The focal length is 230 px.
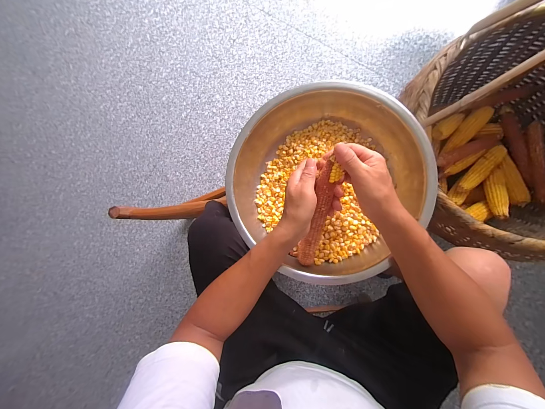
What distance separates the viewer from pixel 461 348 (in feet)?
1.04

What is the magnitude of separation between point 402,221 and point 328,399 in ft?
0.91

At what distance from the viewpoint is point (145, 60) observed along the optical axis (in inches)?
39.85

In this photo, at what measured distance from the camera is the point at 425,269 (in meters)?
0.32

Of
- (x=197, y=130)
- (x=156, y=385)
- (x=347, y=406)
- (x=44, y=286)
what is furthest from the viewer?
(x=44, y=286)

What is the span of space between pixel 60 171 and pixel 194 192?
67.7cm

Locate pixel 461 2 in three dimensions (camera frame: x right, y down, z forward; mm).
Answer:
(640, -685, 781)

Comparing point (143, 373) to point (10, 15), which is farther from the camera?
point (10, 15)

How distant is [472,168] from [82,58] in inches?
64.11

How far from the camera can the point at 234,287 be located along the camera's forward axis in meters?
0.36

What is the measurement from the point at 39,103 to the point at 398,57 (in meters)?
1.58

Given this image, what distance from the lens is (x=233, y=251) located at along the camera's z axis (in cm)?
40.7

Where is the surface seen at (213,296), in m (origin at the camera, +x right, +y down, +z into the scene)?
(-0.092, 0.143, 0.361)

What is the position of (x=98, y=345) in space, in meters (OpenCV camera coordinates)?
(-0.755, 0.614, 1.003)

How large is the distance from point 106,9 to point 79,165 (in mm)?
724

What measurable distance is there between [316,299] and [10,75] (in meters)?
1.72

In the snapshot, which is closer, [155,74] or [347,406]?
[347,406]

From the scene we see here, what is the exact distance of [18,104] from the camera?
1090 millimetres

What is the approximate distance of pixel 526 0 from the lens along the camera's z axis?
1.082ft

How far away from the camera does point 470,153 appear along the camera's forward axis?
667 millimetres

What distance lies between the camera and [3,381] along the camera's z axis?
1.08 meters

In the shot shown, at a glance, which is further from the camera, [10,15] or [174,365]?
[10,15]

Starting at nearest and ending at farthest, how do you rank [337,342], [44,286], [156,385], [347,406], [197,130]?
1. [156,385]
2. [347,406]
3. [337,342]
4. [197,130]
5. [44,286]
